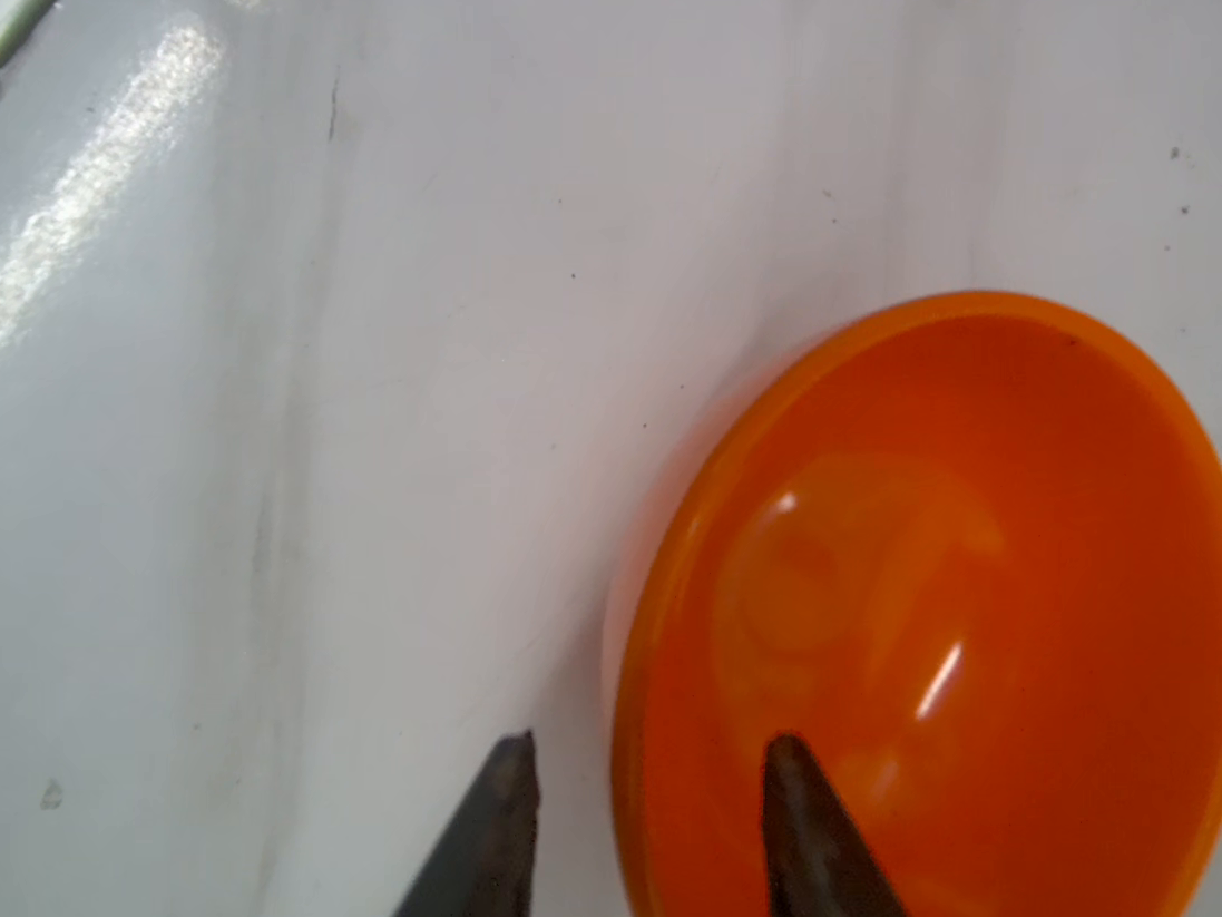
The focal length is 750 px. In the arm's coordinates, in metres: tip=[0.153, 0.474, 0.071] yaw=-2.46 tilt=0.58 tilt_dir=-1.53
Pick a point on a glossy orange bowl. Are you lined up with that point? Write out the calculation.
Glossy orange bowl: pixel (940, 581)
Where the gripper would land: (549, 639)
Gap right in the picture: about 0.069 m
Gap up in the picture: about 0.012 m
Picture right, in the arm's axes = (cos(yaw), sin(yaw)) = (cos(-2.46), sin(-2.46)) = (-0.777, -0.630)
Picture up, in the arm's axes = (-sin(yaw), cos(yaw)) = (0.630, -0.777)
Move = gap right * picture right + gap up * picture up = 0.069 * (-0.777, -0.630) + 0.012 * (0.630, -0.777) = (-0.046, -0.053) m
New position = tip + move = (0.153, 0.474) + (-0.046, -0.053) = (0.107, 0.421) m
Distance to move = sqrt((-0.046)^2 + (-0.053)^2) = 0.070 m
Lined up (within 0.02 m)? 0.070 >= 0.02, so no
